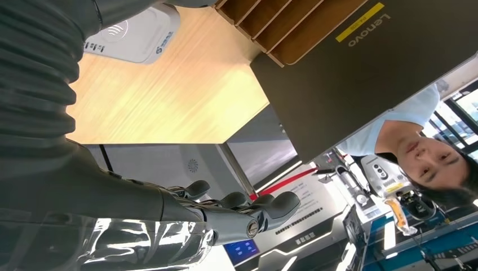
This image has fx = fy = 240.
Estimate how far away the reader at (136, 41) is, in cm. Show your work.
Actual span ≈ 9.6 cm
Edge pixels: (106, 57), (180, 20)
Span in pixels = √((180 - 106)² + (57 - 20)²) = 83 px
Depth = focal length · actual span / span in pixels = 240 · 9.6 / 83 = 27.8 cm
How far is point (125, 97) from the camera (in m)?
0.39
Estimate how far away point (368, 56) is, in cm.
33.4
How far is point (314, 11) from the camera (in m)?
0.27
